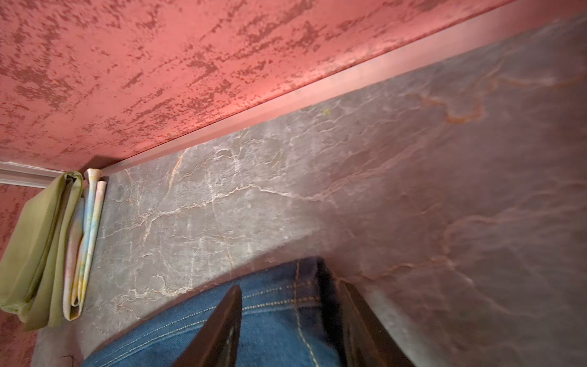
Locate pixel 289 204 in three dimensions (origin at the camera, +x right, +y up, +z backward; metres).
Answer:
(-0.003, -0.013, -0.142)

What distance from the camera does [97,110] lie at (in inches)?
8.36

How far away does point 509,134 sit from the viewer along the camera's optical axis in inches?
3.51

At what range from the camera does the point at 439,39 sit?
110mm

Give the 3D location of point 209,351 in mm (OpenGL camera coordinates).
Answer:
(-24, -45, -61)

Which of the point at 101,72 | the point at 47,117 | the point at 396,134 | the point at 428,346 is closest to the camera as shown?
the point at 428,346

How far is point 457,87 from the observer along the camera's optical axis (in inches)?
4.01

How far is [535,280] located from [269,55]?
0.17 m

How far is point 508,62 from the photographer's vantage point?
93 mm

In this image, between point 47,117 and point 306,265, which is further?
point 47,117

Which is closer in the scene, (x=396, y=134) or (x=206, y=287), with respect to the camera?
(x=396, y=134)

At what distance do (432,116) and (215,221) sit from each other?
16.8 cm

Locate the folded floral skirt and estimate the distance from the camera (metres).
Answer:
(87, 228), 0.319 metres

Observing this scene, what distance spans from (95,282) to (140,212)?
138 millimetres

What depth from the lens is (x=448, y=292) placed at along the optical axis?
0.09 meters

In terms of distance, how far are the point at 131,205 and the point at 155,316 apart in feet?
0.49

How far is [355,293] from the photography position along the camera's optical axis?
0.09 meters

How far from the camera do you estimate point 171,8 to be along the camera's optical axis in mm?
110
